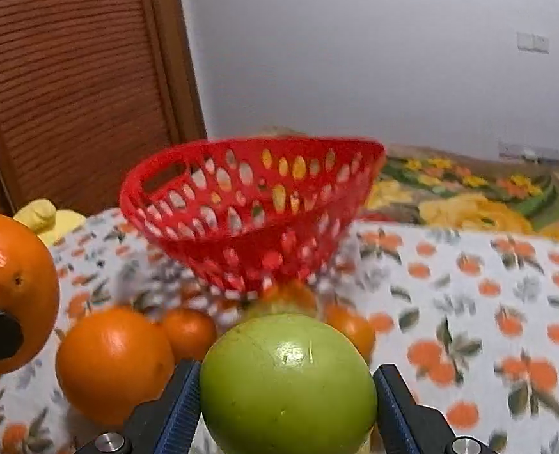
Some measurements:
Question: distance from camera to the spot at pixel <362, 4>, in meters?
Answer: 1.849 m

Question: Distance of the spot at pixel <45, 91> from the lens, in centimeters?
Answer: 89.7 cm

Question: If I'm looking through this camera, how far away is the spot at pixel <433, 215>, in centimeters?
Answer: 98.5 cm

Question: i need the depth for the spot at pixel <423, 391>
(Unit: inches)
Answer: 8.8 in

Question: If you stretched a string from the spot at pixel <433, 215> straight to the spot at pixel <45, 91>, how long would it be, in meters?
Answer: 1.106 m

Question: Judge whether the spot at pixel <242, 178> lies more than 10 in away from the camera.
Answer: yes

